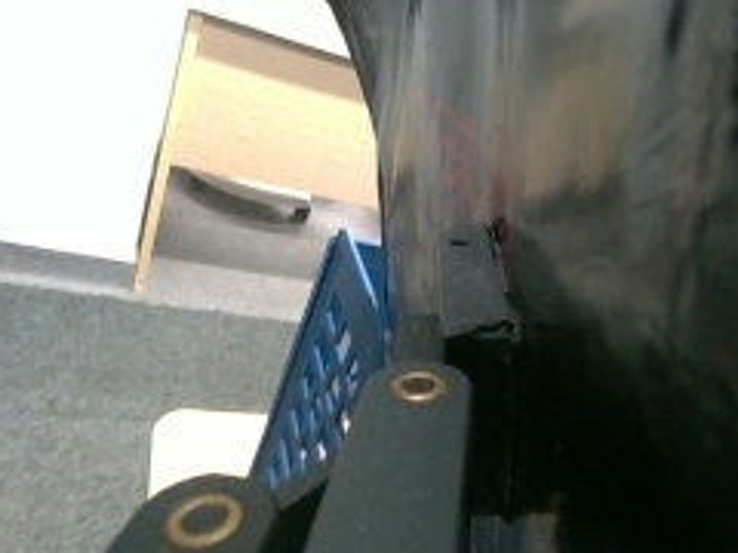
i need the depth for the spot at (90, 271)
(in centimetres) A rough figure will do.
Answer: 163 centimetres
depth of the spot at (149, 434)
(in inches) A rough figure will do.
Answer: 52 inches
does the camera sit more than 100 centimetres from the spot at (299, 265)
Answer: Yep
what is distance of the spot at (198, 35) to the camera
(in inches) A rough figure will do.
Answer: 56 inches
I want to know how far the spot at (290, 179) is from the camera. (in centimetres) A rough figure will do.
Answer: 165 centimetres
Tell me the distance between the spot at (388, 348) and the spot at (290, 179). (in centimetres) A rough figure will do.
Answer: 147 centimetres
